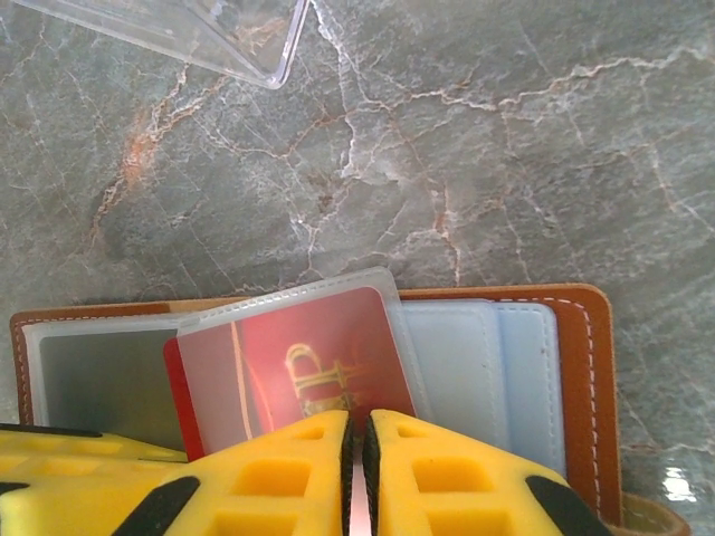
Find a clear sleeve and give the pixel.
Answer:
[378,281]

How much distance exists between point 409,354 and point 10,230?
138mm

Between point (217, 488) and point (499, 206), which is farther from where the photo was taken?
point (499, 206)

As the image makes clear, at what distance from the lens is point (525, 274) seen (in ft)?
0.280

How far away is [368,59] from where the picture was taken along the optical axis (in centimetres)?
9.1

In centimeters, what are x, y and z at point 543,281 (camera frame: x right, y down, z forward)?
(3.5, 0.3, 8.4)

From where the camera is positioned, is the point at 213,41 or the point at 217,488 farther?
the point at 213,41

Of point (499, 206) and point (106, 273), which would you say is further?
point (106, 273)

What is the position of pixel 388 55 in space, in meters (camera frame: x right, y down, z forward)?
(0.005, -0.043, 0.090)

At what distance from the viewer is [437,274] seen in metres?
0.092

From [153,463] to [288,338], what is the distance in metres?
0.041

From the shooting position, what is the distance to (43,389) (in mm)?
126

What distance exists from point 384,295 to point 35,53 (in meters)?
0.127

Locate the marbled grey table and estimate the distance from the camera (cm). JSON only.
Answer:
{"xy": [503, 145], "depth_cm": 8.4}

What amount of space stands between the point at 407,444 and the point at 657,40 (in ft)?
0.263

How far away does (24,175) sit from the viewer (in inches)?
5.32

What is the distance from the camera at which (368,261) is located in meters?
0.097

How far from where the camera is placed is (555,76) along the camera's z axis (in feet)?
0.260

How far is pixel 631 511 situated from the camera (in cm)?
8.2
